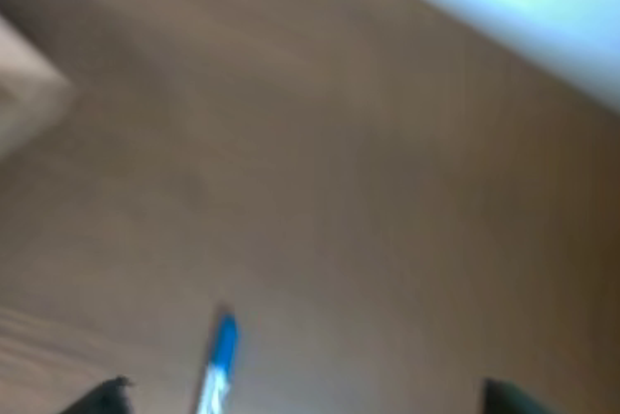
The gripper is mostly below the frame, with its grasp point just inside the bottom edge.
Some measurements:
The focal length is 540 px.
Query: What lateral offset separates the blue marker at (217, 378) from the gripper's fingertips? Measure in meters. Roughly is fine. Use a full sentence.
Result: To line the gripper up with the blue marker at (217, 378), it needs to move 0.07 m to the left.
Query: Does the TCP fall short of the blue marker at (217, 378) after 0.3 m along its heading?
Result: No.
